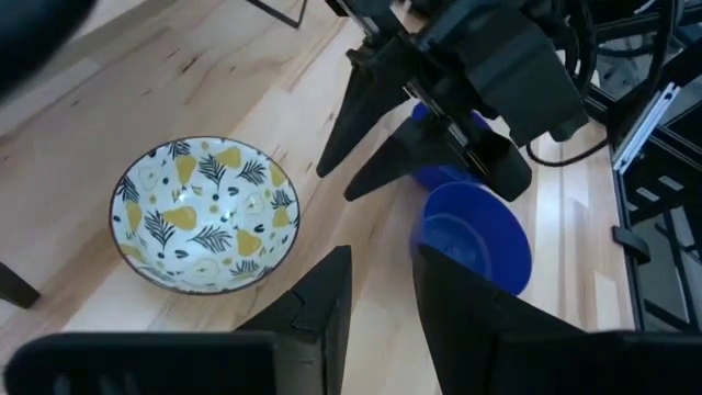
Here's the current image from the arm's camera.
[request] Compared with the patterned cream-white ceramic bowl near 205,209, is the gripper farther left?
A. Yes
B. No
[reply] B. No
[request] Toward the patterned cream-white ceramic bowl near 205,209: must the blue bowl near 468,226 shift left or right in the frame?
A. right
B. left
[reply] B. left
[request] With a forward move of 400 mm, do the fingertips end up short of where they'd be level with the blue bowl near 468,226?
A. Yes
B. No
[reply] B. No
